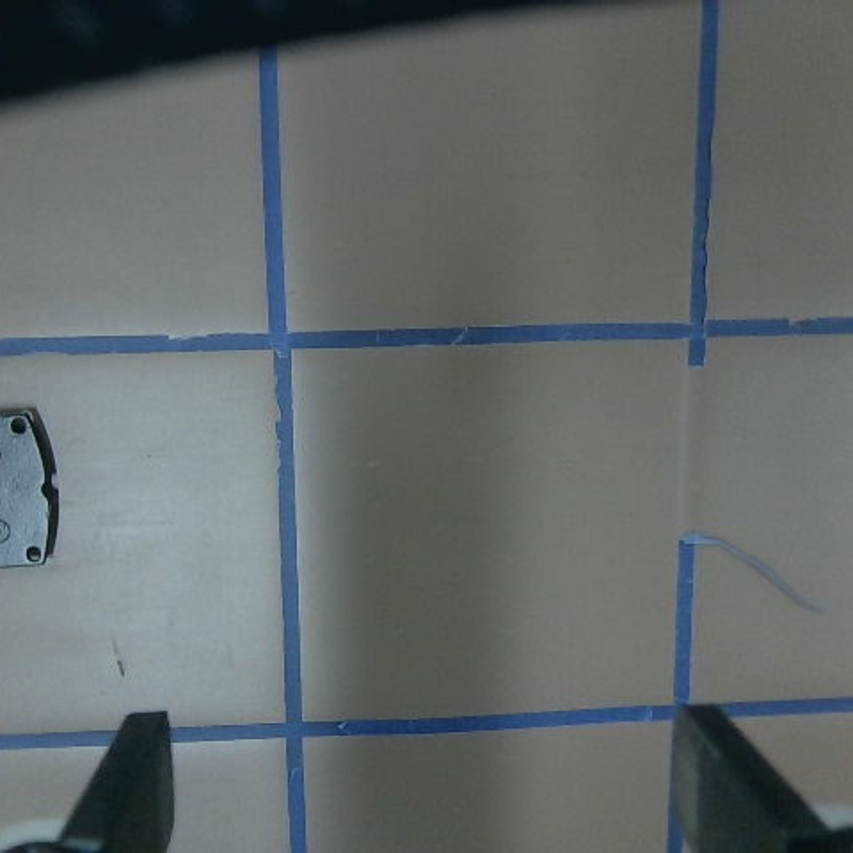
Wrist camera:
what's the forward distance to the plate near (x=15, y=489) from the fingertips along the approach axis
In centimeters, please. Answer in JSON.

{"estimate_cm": 30.7}

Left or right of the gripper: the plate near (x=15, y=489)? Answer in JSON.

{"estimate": "left"}

